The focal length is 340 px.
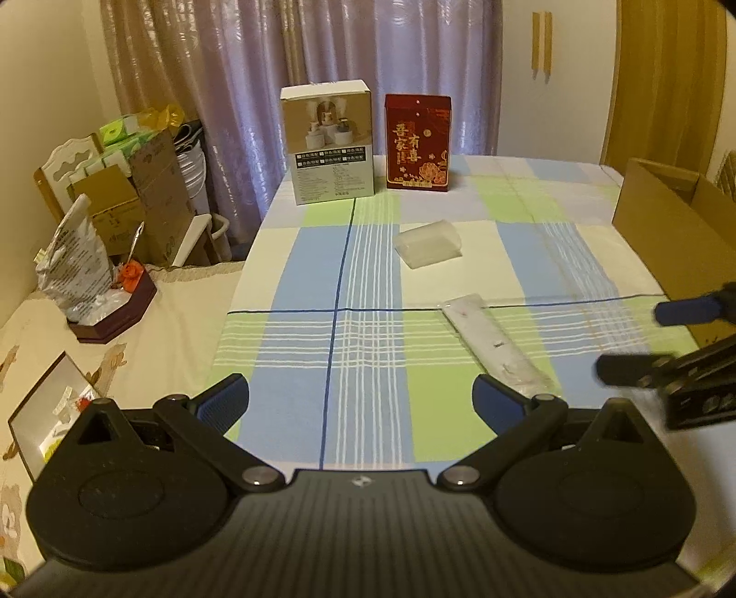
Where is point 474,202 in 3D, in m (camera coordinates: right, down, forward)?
(0.185, -0.148, 0.528)

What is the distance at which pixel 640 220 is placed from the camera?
1.270 feet

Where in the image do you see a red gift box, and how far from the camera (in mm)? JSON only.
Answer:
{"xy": [417, 140], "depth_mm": 503}

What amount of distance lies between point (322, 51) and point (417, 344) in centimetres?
137.1

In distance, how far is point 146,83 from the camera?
1.202 meters

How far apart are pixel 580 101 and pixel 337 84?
70.7 cm

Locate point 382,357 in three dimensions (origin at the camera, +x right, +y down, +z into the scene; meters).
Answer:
(0.019, 0.061, 0.319)

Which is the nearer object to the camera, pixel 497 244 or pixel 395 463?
pixel 395 463

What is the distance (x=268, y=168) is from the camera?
4.881ft

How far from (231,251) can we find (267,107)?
0.747m

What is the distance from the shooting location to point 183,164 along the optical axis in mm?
1194

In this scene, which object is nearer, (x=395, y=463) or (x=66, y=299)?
(x=395, y=463)

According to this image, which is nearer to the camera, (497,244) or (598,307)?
(598,307)

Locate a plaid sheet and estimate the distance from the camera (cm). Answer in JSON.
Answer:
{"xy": [460, 258], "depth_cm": 42.2}

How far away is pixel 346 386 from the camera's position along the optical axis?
29.7cm

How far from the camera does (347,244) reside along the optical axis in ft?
1.500

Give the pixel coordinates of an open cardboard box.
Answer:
(676, 226)

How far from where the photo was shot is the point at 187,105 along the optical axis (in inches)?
50.28

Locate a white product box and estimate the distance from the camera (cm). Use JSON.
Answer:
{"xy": [331, 143], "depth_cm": 48.2}

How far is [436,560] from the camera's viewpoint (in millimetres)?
39

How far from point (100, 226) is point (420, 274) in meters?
0.992
